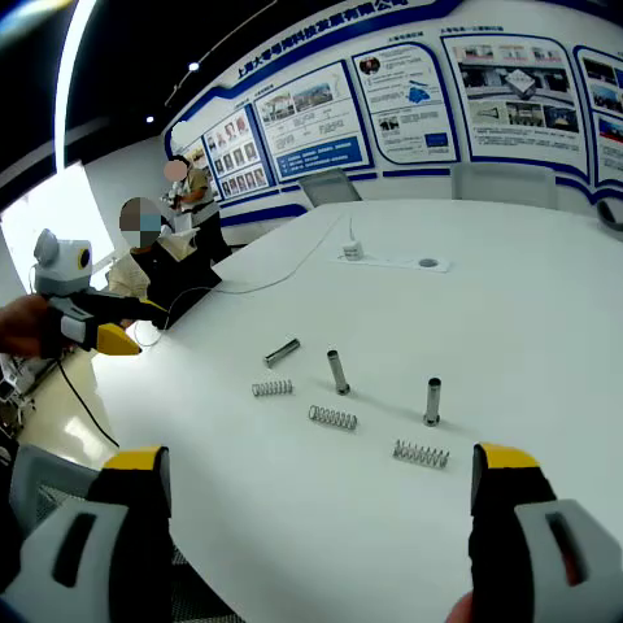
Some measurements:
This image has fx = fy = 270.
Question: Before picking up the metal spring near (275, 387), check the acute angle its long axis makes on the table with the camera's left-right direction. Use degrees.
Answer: 3

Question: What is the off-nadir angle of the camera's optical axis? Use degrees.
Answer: 59

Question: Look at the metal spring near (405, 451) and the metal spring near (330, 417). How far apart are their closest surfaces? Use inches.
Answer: 2.0

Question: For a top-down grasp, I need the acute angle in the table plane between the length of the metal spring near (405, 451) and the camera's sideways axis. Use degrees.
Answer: 28

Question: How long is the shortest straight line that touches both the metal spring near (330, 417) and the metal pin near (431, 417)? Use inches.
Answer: 2.7

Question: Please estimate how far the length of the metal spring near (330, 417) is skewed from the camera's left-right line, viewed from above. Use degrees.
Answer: 27

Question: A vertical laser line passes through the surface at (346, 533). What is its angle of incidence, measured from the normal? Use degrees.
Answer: 0

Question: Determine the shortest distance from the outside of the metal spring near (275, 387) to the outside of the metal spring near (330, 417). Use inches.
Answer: 1.7

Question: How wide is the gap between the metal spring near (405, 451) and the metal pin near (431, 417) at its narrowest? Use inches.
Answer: 1.0

